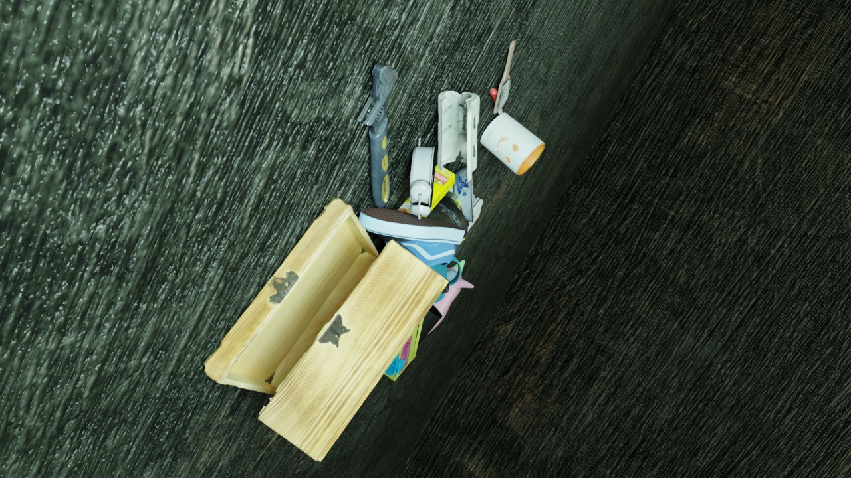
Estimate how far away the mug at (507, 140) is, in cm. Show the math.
Edges: (488, 124), (535, 162)
Real size across the view ≈ 12.2 cm
Size in the image = √((535 - 488)² + (162 - 124)²) = 60 px
Focal length ≈ 610 px
Depth = focal length · real size / size in the image = 610 · 12.2 / 60 = 124.0 cm
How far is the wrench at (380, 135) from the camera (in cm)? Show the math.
Edges: (385, 64), (375, 206)
Real size across the view ≈ 18.8 cm
Size in the image = √((385 - 375)² + (206 - 64)²) = 142 px
Depth = focal length · real size / size in the image = 610 · 18.8 / 142 = 80.8 cm
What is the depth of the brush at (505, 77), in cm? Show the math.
Edges: (515, 41), (496, 113)
Real size across the view ≈ 13.7 cm
Size in the image = √((515 - 496)² + (113 - 41)²) = 74 px
Depth = focal length · real size / size in the image = 610 · 13.7 / 74 = 112.9 cm
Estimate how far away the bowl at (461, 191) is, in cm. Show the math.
Edges: (463, 167), (469, 222)
Real size across the view ≈ 11.0 cm
Size in the image = √((469 - 463)² + (222 - 167)²) = 55 px
Depth = focal length · real size / size in the image = 610 · 11.0 / 55 = 122.0 cm
